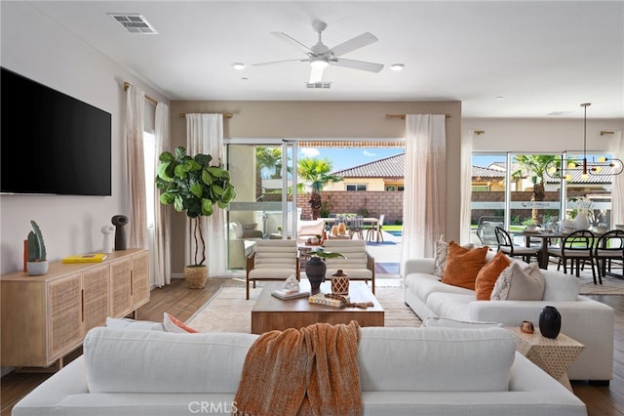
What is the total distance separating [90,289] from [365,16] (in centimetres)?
319

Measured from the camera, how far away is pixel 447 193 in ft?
20.6

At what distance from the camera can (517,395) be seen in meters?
1.26

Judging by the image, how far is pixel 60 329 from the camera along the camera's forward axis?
282cm

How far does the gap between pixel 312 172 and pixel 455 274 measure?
7.83 metres

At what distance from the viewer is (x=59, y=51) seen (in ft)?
11.6

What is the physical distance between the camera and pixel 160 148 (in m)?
5.72

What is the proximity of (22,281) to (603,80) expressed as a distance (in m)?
6.60

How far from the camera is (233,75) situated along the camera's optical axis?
4.97 meters

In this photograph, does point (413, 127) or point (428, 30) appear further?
point (413, 127)

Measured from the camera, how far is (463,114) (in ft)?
24.0

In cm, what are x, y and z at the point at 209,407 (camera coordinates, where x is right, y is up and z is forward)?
(-32, -62, 123)

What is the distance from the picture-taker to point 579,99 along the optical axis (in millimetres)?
6109

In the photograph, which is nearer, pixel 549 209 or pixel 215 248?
pixel 215 248

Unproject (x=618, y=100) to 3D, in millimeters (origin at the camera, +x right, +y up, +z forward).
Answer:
(4761, 1673, 6141)

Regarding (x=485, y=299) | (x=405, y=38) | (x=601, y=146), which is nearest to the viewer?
(x=485, y=299)

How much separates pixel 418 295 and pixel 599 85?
4.02 meters

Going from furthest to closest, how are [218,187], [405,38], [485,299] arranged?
[218,187] > [405,38] > [485,299]

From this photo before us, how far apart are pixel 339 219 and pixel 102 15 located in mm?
8319

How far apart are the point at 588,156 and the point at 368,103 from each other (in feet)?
15.8

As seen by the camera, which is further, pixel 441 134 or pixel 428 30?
pixel 441 134

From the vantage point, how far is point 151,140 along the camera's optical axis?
18.8 ft

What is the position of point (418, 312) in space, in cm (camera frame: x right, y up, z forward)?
(110, -107, 408)
